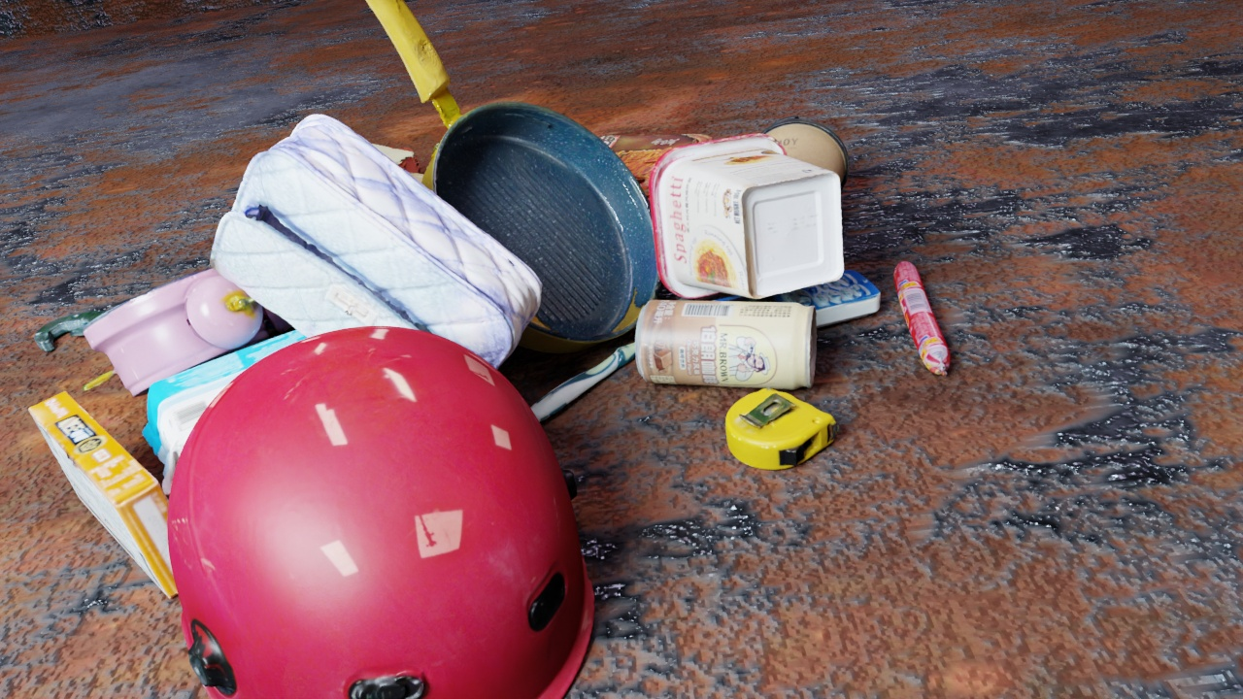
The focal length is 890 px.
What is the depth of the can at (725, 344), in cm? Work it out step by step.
Endpoints: (634, 340), (816, 347)
Real size ≈ 12.3 cm
Apparent size = √((816 - 634)² + (347 - 340)²) = 182 px
Distance from the camera = focal length × real size / apparent size = 890 × 12.3 / 182 = 60.1 cm
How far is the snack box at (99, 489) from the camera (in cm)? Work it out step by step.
Endpoints: (29, 411), (172, 573)
Real size ≈ 13.0 cm
Apparent size = √((172 - 29)² + (573 - 411)²) = 216 px
Distance from the camera = focal length × real size / apparent size = 890 × 13.0 / 216 = 53.6 cm
